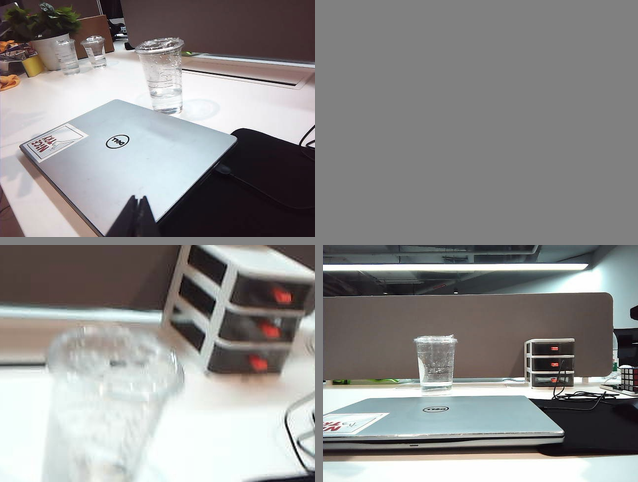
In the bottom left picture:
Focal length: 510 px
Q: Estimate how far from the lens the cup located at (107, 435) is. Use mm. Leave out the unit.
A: 339
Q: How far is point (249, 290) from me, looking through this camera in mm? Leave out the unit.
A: 645
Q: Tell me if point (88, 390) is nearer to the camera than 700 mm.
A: yes
